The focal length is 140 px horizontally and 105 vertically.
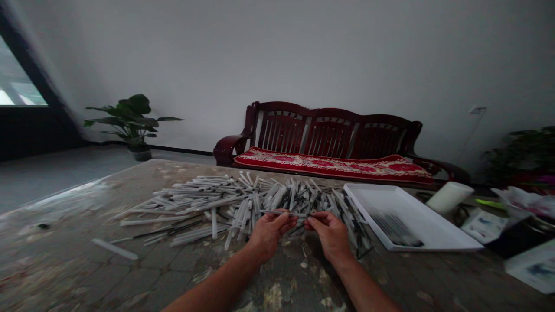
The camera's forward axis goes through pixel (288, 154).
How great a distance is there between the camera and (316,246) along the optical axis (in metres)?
0.343

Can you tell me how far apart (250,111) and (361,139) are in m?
1.223

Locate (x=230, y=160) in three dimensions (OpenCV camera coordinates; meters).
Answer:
(-0.418, 0.058, 0.984)

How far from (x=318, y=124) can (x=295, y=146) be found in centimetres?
38.5

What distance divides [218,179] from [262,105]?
1124mm

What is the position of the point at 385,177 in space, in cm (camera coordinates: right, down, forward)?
(74.4, 23.5, 104.3)

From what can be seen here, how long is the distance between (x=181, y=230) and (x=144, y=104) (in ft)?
5.613

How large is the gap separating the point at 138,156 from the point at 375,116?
2.548 meters

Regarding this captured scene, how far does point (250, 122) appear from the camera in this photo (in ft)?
4.536

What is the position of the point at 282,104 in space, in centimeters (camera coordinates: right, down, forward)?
(-5.4, -65.0, 134.5)

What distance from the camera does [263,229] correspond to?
11.61 inches

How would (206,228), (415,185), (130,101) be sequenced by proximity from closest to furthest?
(206,228) → (415,185) → (130,101)

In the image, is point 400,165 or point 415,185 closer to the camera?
point 415,185

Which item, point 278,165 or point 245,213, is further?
point 278,165

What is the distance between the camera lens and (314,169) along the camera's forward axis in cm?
98.7

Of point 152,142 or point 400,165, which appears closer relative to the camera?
point 400,165

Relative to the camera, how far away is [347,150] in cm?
149.7

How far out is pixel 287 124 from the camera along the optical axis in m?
1.408

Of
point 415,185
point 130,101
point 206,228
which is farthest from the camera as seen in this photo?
point 130,101

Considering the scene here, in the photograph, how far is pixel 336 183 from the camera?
65.1cm

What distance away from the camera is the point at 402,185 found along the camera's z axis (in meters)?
0.977

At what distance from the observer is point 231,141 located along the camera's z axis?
0.988 m

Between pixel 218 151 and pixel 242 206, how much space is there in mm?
647
